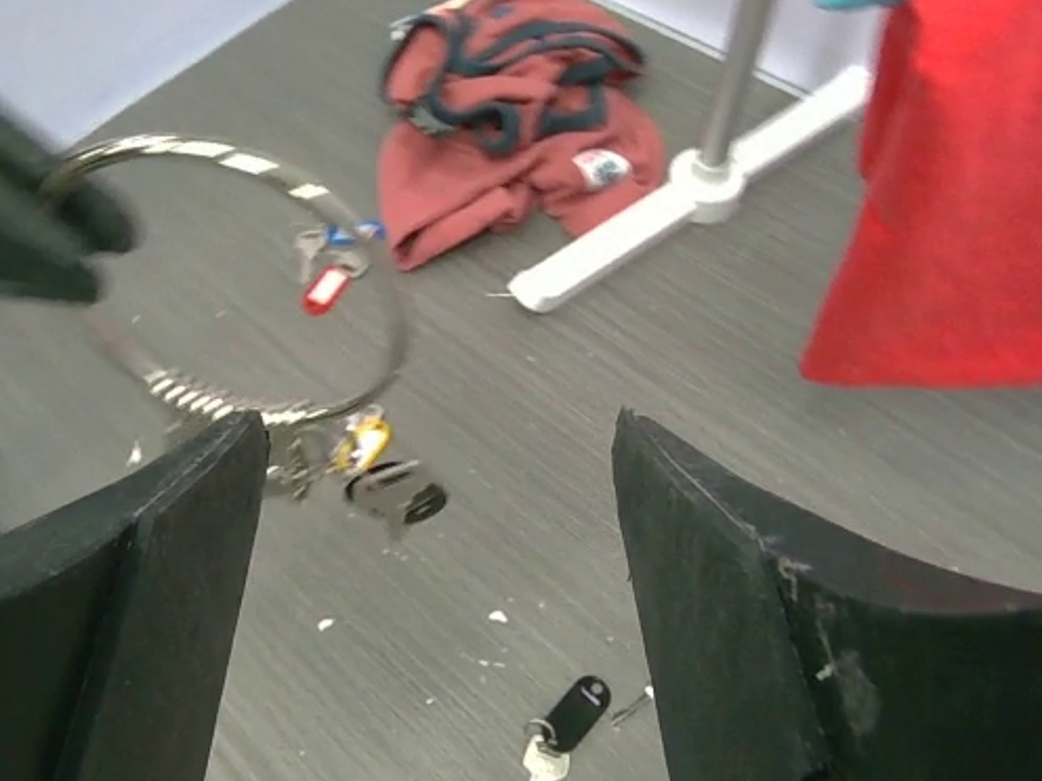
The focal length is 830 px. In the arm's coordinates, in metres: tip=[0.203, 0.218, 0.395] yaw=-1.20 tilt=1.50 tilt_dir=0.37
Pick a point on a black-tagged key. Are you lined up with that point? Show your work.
Black-tagged key: pixel (582, 706)
Going straight down, the gripper lands at: (509, 766)
Offset right in the image: about 0.044 m
Offset up in the image: about 0.029 m
Image right, in the arm's axes = (cos(yaw), sin(yaw)) = (cos(-1.20), sin(-1.20)) = (0.362, -0.932)
Image up, in the arm's axes = (-sin(yaw), cos(yaw)) = (0.932, 0.362)
Move = offset right * image right + offset up * image up = 0.044 * (0.362, -0.932) + 0.029 * (0.932, 0.362) = (0.043, -0.031) m
New position = tip + move = (0.203, 0.218) + (0.043, -0.031) = (0.246, 0.187) m
Length of the move = sqrt(0.043^2 + (-0.031)^2) = 0.053 m
Lined up (within 0.02 m)? 0.053 >= 0.02, so no
